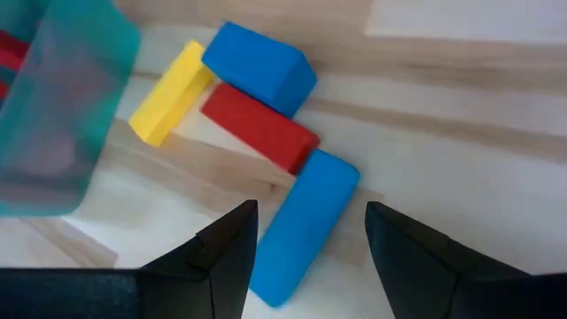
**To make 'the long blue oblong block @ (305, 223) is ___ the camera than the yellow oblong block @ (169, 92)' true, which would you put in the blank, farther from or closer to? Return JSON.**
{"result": "closer to"}

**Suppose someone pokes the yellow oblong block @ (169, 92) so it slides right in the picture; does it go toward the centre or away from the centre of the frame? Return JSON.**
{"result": "toward the centre"}

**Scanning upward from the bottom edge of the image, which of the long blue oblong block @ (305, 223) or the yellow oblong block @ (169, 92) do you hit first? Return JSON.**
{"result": "the long blue oblong block"}

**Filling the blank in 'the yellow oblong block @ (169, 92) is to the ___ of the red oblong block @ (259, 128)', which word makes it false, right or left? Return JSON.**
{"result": "right"}

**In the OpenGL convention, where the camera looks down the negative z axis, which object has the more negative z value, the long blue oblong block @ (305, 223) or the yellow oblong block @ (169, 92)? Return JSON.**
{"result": "the yellow oblong block"}

